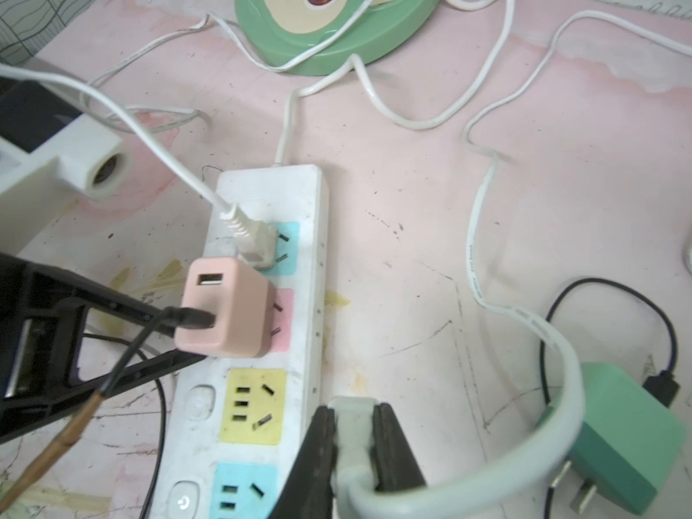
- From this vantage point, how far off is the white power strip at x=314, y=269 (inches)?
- 7.1 in.
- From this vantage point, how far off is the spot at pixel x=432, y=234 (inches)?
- 8.1 in.
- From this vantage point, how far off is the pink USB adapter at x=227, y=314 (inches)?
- 5.1 in.
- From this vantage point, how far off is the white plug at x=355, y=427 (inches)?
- 3.3 in.
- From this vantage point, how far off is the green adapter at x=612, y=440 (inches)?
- 5.1 in.
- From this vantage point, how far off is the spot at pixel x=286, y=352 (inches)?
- 6.5 in.
